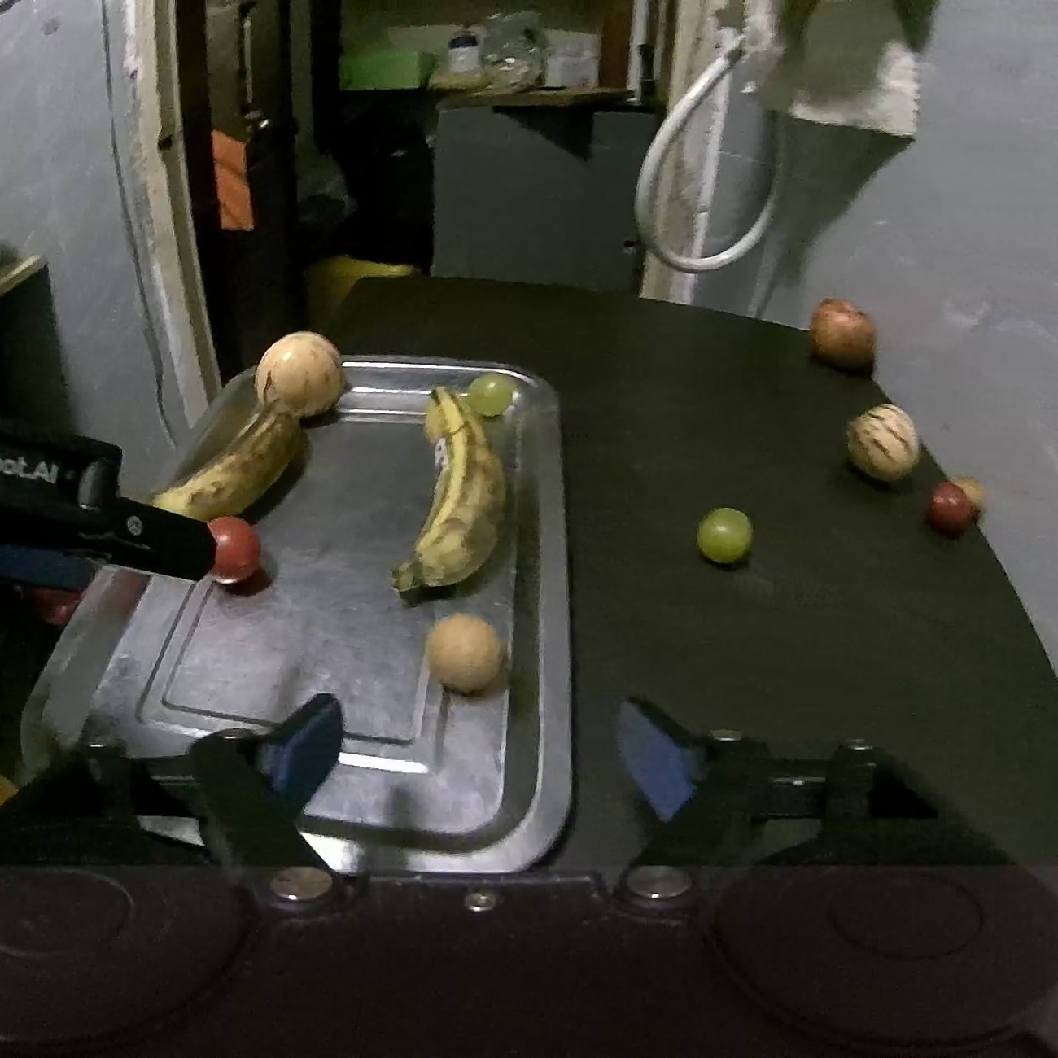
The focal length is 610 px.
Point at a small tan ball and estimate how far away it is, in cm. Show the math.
Location: (465, 653)
Endpoints: (466, 613), (466, 696)
Size in pixels = 696 - 613 = 83 px
Actual size ≈ 3.0 cm
Distance from the camera = focal length × actual size / size in pixels = 610 × 3.0 / 83 = 22.0 cm
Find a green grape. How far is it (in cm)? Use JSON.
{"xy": [724, 534], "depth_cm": 26.9}
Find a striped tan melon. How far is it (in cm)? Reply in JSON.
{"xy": [299, 375], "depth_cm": 32.0}
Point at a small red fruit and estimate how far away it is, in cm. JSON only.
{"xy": [951, 508], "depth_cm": 29.6}
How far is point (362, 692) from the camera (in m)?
0.226
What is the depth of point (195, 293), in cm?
82.4
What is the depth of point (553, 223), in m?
1.041
